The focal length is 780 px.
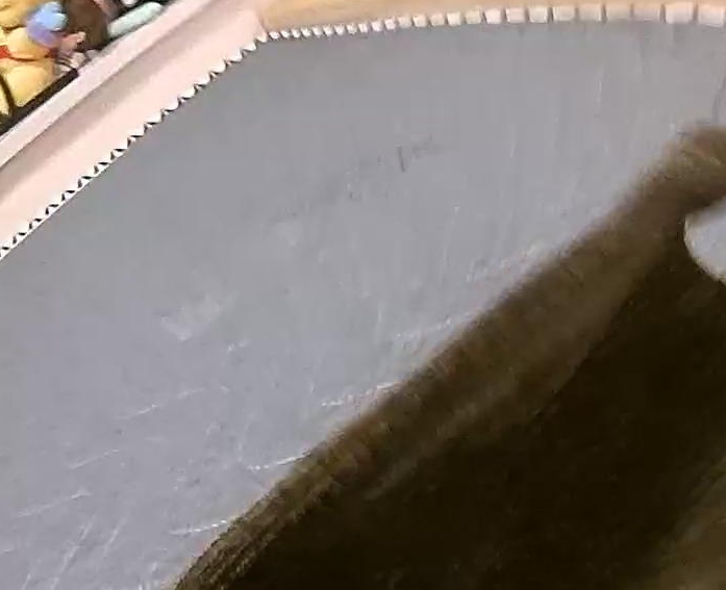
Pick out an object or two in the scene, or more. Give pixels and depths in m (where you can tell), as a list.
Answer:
- pants (645, 470)
- mattress (177, 261): 0.714 m

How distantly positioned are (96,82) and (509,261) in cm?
94.9

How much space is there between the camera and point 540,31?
67.7cm

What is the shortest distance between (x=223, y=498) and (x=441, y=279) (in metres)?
0.18

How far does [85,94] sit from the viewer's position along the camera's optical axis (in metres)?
1.18

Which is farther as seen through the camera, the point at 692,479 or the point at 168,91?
the point at 168,91

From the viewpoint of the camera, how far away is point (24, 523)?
1.634ft

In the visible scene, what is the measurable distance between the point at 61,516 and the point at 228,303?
204 millimetres

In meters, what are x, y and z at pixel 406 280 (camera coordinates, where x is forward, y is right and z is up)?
(0.482, 0.027, 0.009)

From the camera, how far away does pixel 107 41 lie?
133.4 cm

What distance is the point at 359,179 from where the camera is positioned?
2.079 feet

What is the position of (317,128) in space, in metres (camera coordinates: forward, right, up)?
(0.787, -0.042, 0.171)

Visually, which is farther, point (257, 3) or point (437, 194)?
point (257, 3)

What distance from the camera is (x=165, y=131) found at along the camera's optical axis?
114.5 cm

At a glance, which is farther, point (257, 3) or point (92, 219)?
point (257, 3)

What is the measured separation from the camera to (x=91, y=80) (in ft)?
3.85

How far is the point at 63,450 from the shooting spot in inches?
21.80

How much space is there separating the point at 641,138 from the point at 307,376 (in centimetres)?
25.8
